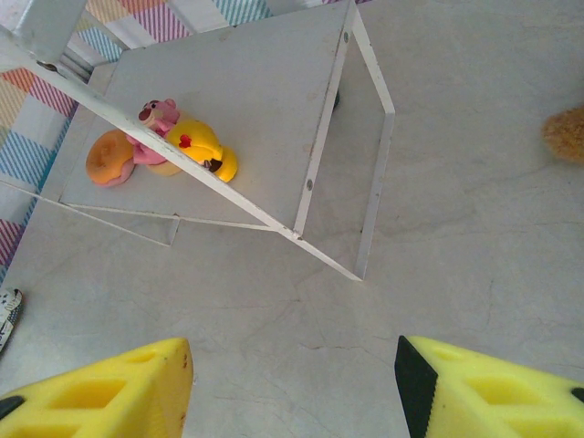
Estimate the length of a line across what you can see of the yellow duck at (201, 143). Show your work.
Real span ≈ 5.3 cm
Edge pixels: (175, 124), (236, 168)
Apparent span = √((236 − 175)² + (168 − 124)²) = 75 px
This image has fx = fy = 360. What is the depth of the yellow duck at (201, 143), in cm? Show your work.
Distance = focal length × real span / apparent span = 360 × 5.3 / 75 = 25.4 cm
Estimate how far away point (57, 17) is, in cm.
10.3
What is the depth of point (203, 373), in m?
0.419
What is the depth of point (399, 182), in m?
0.390
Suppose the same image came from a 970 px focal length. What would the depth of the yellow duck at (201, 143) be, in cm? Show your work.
Distance = focal length × real span / apparent span = 970 × 5.3 / 75 = 68.5 cm
